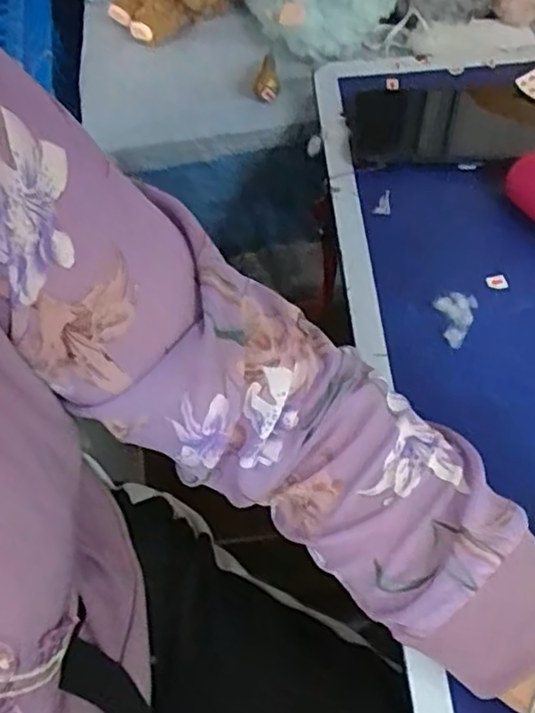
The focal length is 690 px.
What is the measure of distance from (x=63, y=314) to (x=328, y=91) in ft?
1.235

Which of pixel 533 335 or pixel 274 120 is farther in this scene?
pixel 274 120

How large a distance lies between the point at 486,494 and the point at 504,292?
17.8 cm

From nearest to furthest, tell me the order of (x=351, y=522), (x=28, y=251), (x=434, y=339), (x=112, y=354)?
(x=28, y=251) → (x=112, y=354) → (x=351, y=522) → (x=434, y=339)

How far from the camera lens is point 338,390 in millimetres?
331

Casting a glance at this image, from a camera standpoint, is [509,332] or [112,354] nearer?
[112,354]

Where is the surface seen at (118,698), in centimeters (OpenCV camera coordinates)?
(-8.7, 20.1, 40.1)

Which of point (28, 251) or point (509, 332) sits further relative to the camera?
point (509, 332)

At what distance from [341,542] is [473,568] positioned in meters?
0.063

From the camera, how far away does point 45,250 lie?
9.56 inches

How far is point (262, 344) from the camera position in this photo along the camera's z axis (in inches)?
12.22

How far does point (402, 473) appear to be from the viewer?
0.316 m

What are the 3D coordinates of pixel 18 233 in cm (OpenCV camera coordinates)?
(-8.3, -4.1, 23.8)

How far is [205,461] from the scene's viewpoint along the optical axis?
316 mm

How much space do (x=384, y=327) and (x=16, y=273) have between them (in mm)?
258

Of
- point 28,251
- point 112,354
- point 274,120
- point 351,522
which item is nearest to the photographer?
point 28,251

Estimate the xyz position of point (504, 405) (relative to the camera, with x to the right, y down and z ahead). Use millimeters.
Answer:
(144, 30, 407)

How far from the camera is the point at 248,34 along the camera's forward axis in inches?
25.75

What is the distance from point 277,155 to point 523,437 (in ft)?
1.061

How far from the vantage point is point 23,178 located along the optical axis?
23.3 centimetres

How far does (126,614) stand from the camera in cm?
43.0

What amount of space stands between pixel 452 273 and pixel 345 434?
0.182 meters

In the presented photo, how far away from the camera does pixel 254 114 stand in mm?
590
